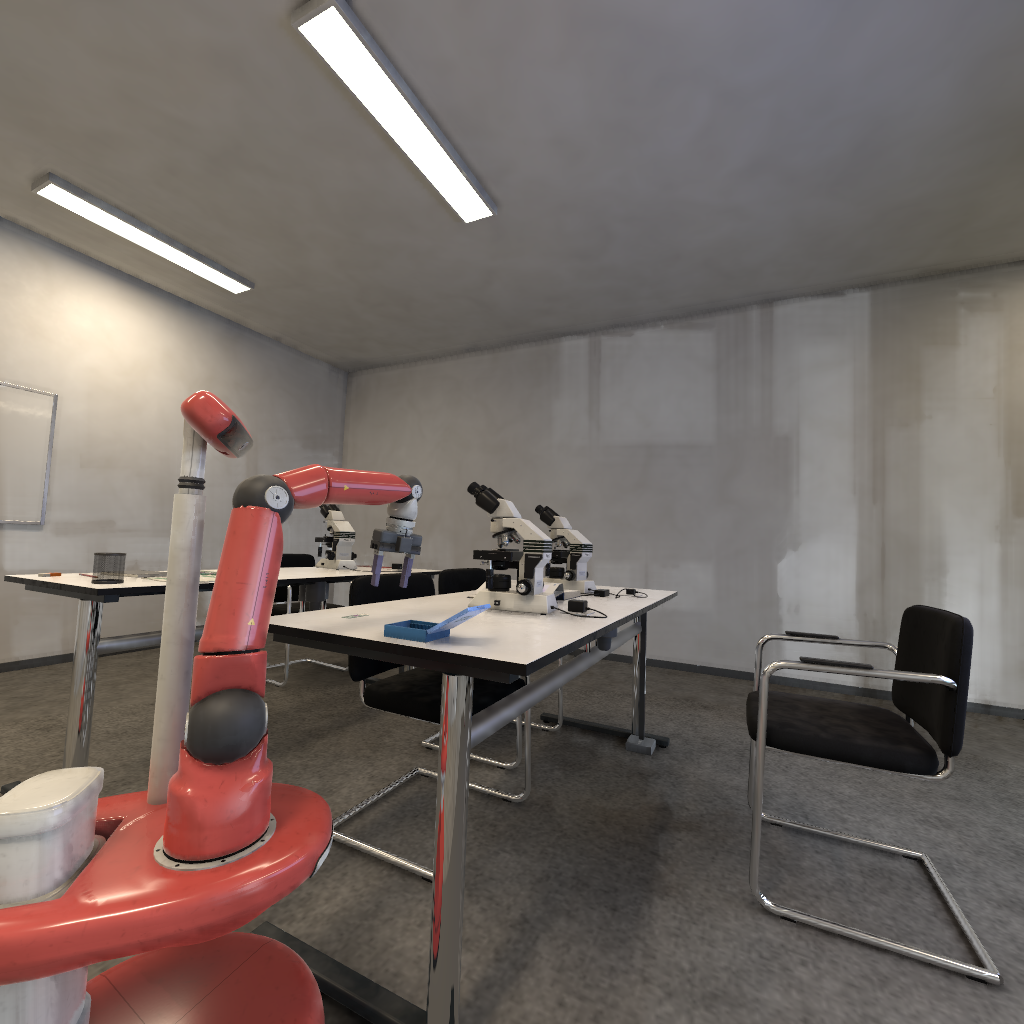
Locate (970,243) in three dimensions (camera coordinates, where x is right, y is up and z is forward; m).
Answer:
(2.824, 1.654, 2.988)

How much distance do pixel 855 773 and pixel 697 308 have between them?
3.312 meters

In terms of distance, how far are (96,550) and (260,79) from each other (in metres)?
3.250

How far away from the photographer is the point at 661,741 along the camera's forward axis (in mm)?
2310

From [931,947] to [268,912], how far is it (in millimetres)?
1629

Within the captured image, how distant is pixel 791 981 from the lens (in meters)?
1.071

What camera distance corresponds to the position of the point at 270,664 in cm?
354.7

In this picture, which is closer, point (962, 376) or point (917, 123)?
point (917, 123)

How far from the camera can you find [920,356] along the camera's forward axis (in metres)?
3.327

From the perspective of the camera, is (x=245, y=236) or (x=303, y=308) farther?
(x=303, y=308)

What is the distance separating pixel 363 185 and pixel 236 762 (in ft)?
9.725

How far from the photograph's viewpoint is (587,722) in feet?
8.197

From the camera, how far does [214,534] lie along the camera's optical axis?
4327 mm

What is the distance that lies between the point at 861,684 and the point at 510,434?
338.3cm

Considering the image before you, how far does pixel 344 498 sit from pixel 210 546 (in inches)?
159.24

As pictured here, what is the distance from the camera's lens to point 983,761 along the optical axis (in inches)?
90.69

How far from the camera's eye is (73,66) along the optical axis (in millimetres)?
2069

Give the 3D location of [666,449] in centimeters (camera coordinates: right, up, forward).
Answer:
(128.5, 52.0, 403.4)

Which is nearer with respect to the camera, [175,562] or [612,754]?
[175,562]

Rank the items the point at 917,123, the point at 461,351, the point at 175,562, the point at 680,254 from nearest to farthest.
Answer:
the point at 175,562 < the point at 917,123 < the point at 680,254 < the point at 461,351

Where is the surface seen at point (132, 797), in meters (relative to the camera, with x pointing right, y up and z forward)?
(-0.687, -0.517, 0.878)

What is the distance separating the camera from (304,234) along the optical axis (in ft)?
10.351

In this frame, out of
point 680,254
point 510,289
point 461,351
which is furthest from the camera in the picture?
point 461,351
